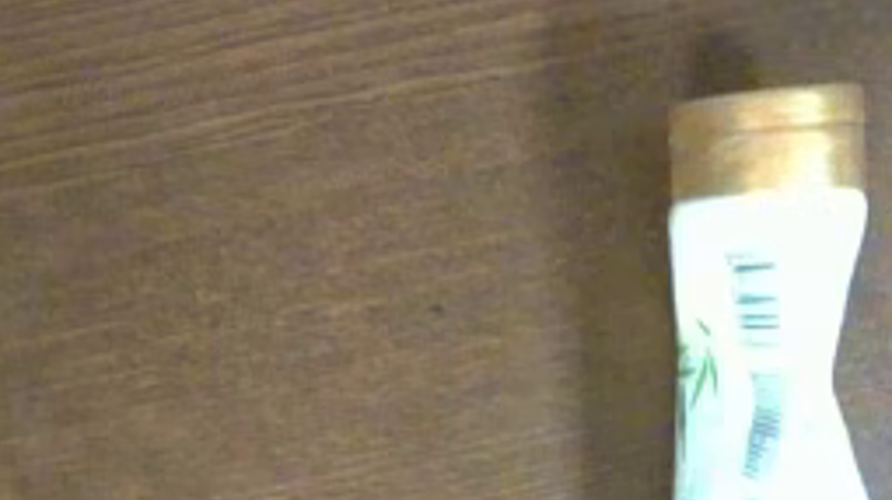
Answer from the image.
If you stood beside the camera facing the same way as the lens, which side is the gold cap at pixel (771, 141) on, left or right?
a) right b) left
a)
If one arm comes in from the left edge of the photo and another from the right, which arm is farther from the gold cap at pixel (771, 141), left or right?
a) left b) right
a)
